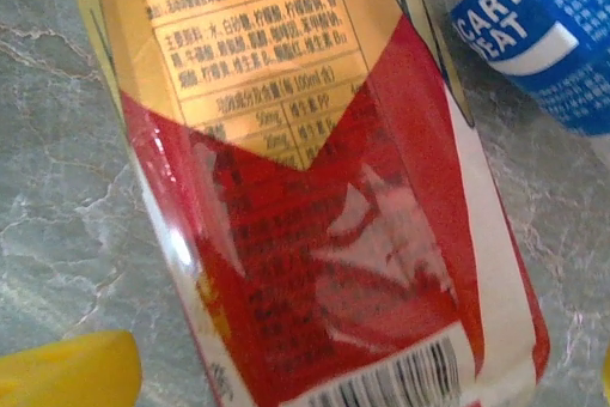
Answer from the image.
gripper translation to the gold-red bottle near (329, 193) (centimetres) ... 0.7 to the left, 3.7 up, 0.1 back
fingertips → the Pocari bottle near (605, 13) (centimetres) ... 7.9
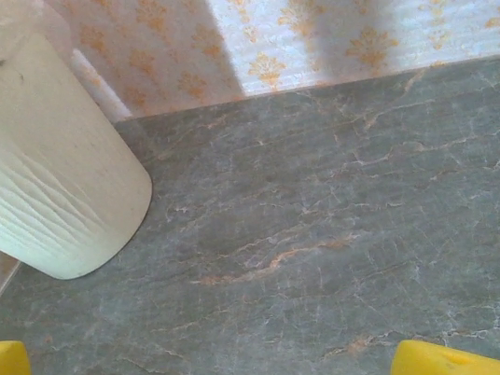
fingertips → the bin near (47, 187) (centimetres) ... 35.8
